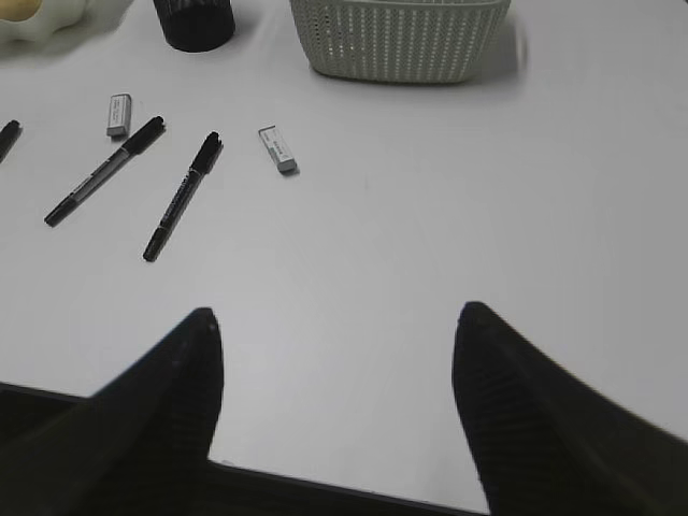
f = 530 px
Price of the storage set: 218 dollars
[request] In terms of depth, which comes first from the camera: the spot at pixel <576, 416> or the basket at pixel <398, 39>?
[reply] The spot at pixel <576, 416>
[request] What's the spatial distance between the spot at pixel <576, 416> and the basket at pixel <398, 39>?
[reply] 448 mm
[request] How far away from the viewer does the spot at pixel <37, 112> sit?
[reply] 510 mm
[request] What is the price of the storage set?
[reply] 218 dollars
[request] From this vantage point, how far off is the spot at pixel <544, 234>?
[reply] 412 mm
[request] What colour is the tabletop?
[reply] The tabletop is white.
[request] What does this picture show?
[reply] A pale table seen from above holds some dark markers, two small rectangular pieces, a dark container and a woven-look basket, with two dark gripper fingers in the foreground.
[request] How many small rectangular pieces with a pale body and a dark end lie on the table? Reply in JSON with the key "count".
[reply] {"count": 2}
